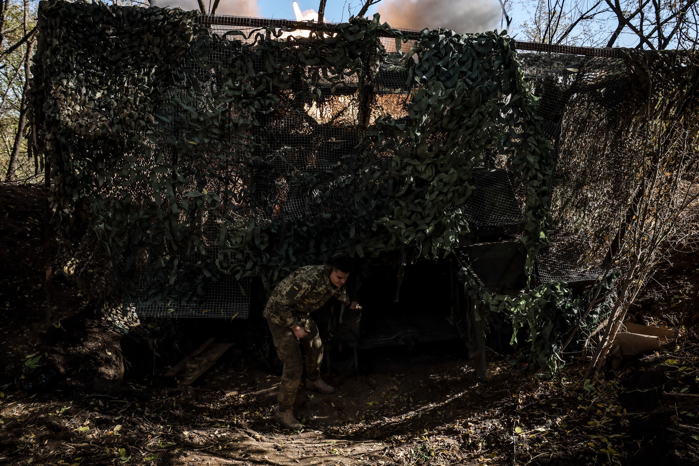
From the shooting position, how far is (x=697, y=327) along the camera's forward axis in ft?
14.8

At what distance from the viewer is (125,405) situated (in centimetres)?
421

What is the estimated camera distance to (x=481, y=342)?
477 centimetres

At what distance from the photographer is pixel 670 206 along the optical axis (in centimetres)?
412

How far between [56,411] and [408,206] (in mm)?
4106

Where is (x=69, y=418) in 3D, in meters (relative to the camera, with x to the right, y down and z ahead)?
(-2.64, 1.75, 3.82)

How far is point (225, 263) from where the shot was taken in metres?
4.73

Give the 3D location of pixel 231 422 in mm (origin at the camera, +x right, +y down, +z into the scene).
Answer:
(-1270, 2038, 4355)

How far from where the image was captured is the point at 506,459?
3.63 metres

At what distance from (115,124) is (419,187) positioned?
3.41 m

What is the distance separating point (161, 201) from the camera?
15.0ft

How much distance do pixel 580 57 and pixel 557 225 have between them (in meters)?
2.12

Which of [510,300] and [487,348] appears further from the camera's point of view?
[487,348]

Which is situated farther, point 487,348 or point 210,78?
point 487,348

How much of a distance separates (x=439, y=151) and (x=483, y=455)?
3.08 m

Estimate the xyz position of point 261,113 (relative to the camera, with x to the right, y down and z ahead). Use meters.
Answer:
(-1.01, -1.37, 4.68)

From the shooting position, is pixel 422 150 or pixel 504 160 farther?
pixel 504 160

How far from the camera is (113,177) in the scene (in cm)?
454

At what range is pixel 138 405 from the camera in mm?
4262

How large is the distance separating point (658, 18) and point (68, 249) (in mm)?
11971

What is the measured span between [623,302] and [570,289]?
2.27 feet
